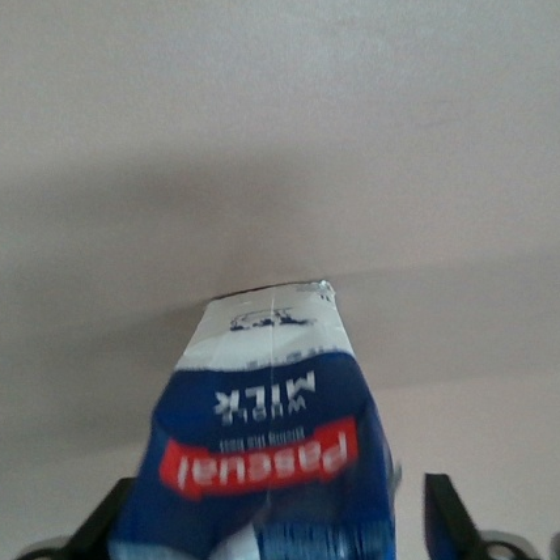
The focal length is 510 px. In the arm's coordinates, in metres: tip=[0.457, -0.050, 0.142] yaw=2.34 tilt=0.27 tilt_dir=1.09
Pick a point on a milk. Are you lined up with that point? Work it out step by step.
Milk: at (270, 458)
Spot straight below the gripper: (275, 317)
Error right in the image ≈ -0.005 m
Error up in the image ≈ 0.020 m (measured in the arm's xy plane; from this camera angle, the point appears below the landing spot)
Image right, in the arm's axes = (cos(yaw), sin(yaw)) = (cos(2.34), sin(2.34)) = (-0.696, 0.718)
Image up, in the arm's axes = (-sin(yaw), cos(yaw)) = (-0.718, -0.696)
Move = error right × image right + error up × image up = -0.005 × (-0.696, 0.718) + 0.020 × (-0.718, -0.696) = (-0.011, -0.018) m
Goal = tip + move = (0.457, -0.050) + (-0.011, -0.018) = (0.446, -0.068) m
Length of the move = √((-0.011)² + (-0.018)²) = 0.021 m
Lined up (within 0.02 m)? 0.021 ≥ 0.02, so no
